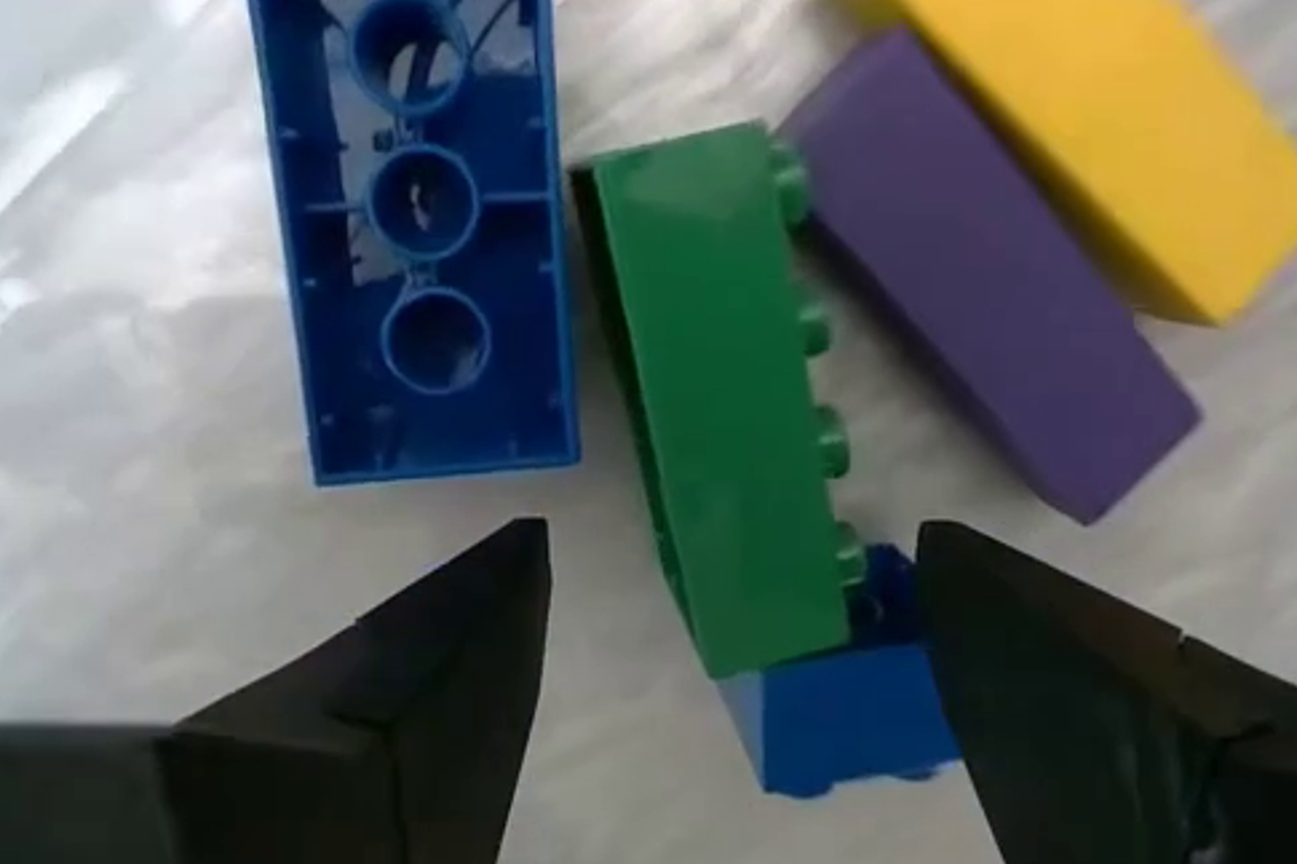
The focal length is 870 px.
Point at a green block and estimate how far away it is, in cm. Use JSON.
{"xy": [693, 201], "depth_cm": 9.2}
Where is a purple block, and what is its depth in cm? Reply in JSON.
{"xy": [945, 231], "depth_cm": 11.5}
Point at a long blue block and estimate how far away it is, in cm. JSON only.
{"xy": [402, 6], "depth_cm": 9.7}
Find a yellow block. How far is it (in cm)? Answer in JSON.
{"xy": [1188, 188], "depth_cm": 11.8}
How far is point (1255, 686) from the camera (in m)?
0.064
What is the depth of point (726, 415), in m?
0.098
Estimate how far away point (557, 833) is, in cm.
14.8
